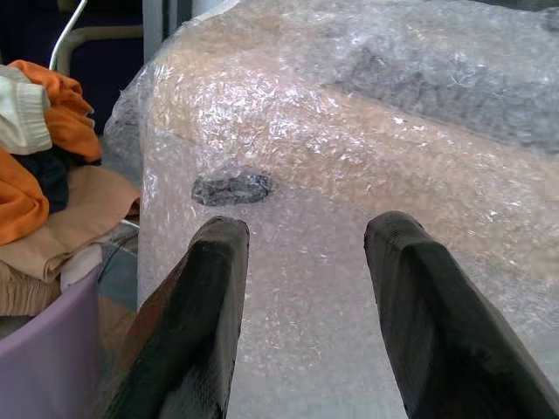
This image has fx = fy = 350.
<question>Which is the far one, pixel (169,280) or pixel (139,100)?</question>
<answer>pixel (139,100)</answer>
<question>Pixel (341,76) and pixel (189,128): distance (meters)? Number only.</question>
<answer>0.098</answer>
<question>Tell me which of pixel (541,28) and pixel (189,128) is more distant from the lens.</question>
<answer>pixel (189,128)</answer>
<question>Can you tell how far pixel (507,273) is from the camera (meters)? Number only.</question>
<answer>0.171</answer>
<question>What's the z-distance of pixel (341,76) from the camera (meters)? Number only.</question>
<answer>0.185</answer>
